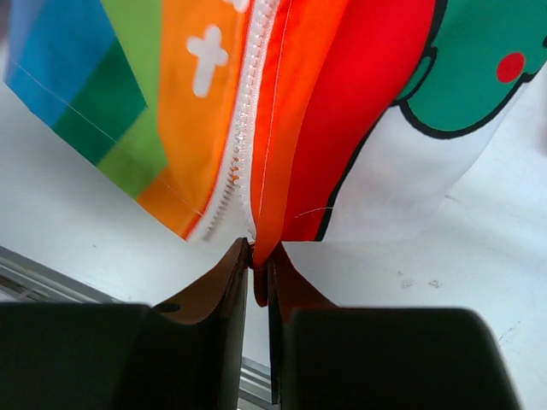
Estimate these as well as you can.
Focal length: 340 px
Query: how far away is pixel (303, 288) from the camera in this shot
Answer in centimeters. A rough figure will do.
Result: 9
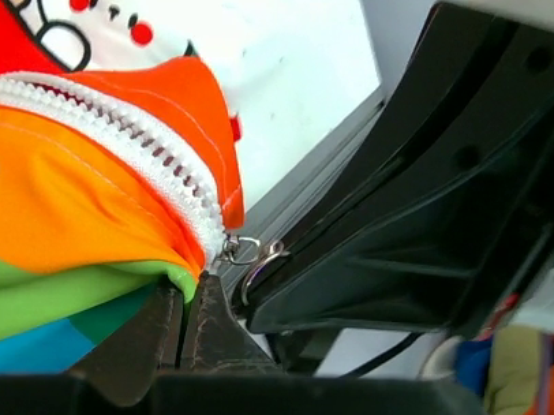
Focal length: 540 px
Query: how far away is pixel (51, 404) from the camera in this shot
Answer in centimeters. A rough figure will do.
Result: 3
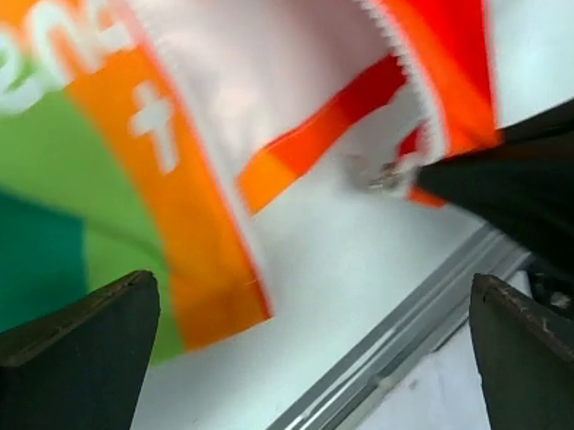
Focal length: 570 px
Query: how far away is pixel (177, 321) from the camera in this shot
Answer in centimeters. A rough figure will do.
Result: 24
